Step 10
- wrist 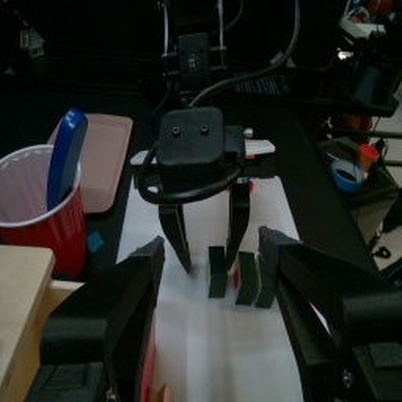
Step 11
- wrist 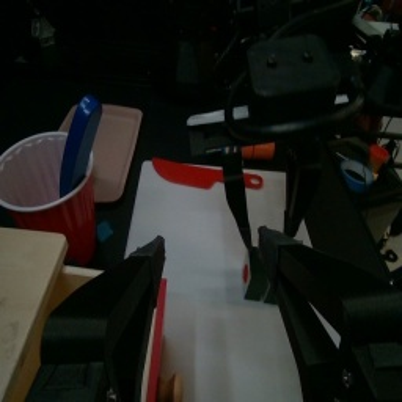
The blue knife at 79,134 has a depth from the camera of 202 mm.
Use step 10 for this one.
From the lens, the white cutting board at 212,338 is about 274 mm away.
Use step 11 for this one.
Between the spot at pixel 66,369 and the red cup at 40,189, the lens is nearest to the spot at pixel 66,369.
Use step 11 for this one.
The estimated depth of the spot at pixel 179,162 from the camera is 437 mm.
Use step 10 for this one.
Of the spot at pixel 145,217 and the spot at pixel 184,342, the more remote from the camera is the spot at pixel 145,217.
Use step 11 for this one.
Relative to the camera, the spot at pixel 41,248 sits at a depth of 192 mm.
